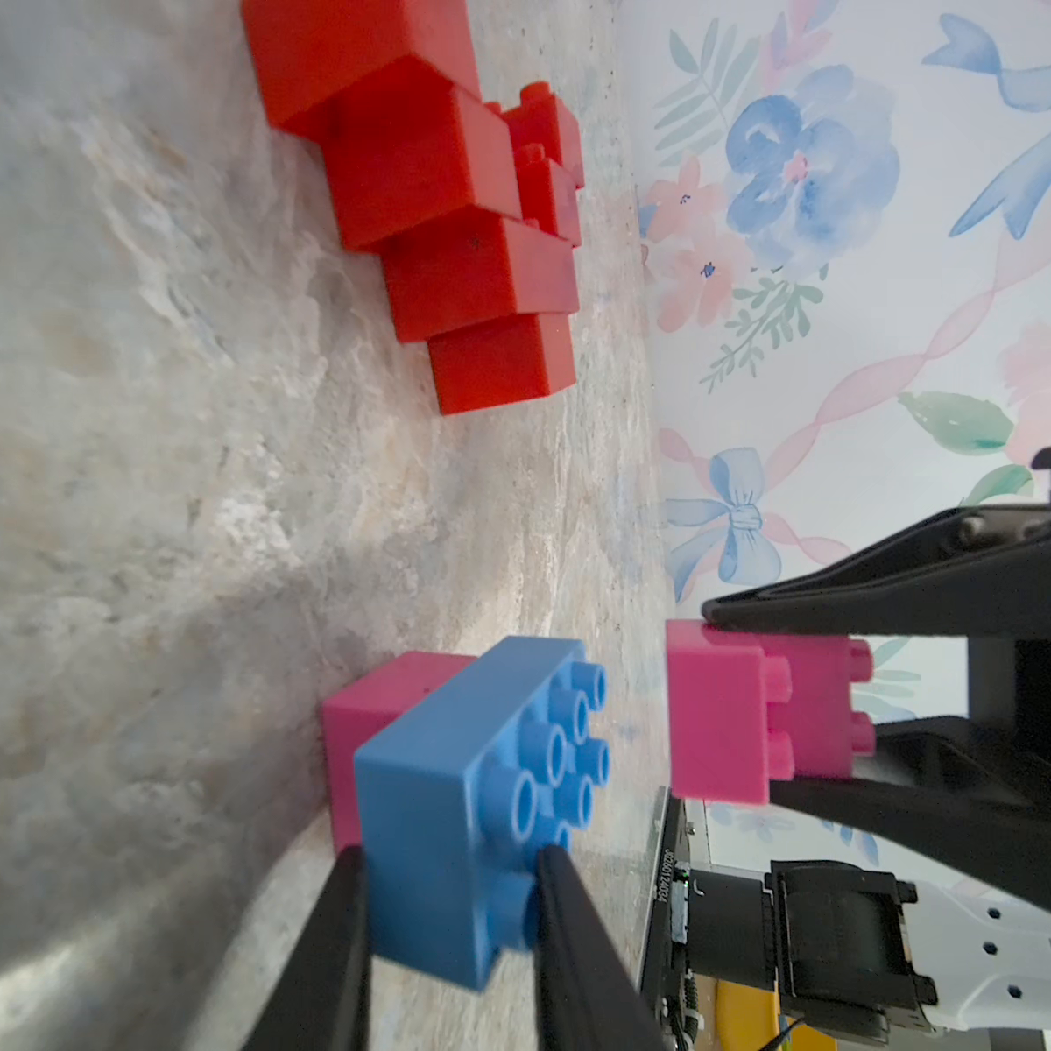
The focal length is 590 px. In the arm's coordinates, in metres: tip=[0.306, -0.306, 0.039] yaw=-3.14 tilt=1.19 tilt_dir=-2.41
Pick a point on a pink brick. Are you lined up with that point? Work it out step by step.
Pink brick: pixel (374, 702)
Going straight down, the gripper lands at: (330, 845)
Gap right in the image ≈ 0.002 m
Gap up in the image ≈ 0.024 m
Image right, in the arm's axes = (cos(yaw), sin(yaw)) = (cos(-3.14), sin(-3.14)) = (-1.000, -0.002)
Image up, in the arm's axes = (-sin(yaw), cos(yaw)) = (0.002, -1.000)
Move = gap right × image right + gap up × image up = 0.002 × (-1.000, -0.002) + 0.024 × (0.002, -1.000) = (-0.002, -0.024) m
Goal = tip + move = (0.306, -0.306) + (-0.002, -0.024) = (0.304, -0.330) m
Distance to move = √((-0.002)² + (-0.024)²) = 0.024 m
Lined up (within 0.02 m)? 0.024 ≥ 0.02, so no
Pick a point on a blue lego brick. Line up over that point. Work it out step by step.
Blue lego brick: pixel (479, 779)
Going straight down, the gripper lands at: (330, 845)
Gap right in the image ≈ -0.014 m, after correcting for the viewing angle (in raw pixels, the point is right of the landing spot)
Gap up in the image ≈ 0.016 m
Image right, in the arm's axes = (cos(yaw), sin(yaw)) = (cos(-3.14), sin(-3.14)) = (-1.000, -0.002)
Image up, in the arm's axes = (-sin(yaw), cos(yaw)) = (0.002, -1.000)
Move = gap right × image right + gap up × image up = -0.014 × (-1.000, -0.002) + 0.016 × (0.002, -1.000) = (0.014, -0.016) m
Goal = tip + move = (0.306, -0.306) + (0.014, -0.016) = (0.320, -0.322) m
Distance to move = √(0.014² + (-0.016)²) = 0.021 m
Lined up already (within 0.02 m)? 0.021 ≥ 0.02, so no
